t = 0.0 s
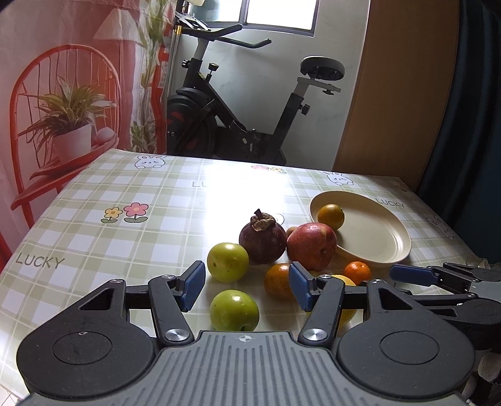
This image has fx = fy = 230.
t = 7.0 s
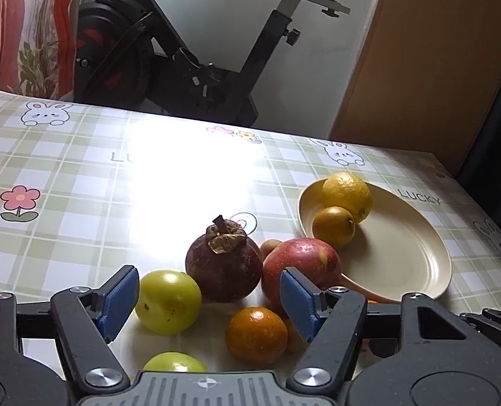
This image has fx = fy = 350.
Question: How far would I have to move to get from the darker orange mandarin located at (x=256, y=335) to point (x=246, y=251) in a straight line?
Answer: approximately 6.3 cm

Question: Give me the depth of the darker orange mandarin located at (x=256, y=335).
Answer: approximately 22.1 cm

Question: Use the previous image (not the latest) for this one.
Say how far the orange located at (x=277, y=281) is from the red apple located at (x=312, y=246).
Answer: approximately 6.1 cm

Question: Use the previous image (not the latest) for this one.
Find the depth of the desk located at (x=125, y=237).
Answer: approximately 29.5 cm

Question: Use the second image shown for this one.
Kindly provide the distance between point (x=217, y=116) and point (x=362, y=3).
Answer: approximately 69.3 cm

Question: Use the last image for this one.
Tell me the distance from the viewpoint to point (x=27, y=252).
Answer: approximately 25.0 cm

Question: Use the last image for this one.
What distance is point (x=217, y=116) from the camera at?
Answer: approximately 115.3 cm

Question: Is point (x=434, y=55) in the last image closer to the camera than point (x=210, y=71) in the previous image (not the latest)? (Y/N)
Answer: Y

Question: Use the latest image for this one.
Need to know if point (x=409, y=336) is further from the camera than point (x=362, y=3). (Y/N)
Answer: N

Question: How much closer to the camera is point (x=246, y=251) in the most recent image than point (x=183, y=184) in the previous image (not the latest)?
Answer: 17.7 cm

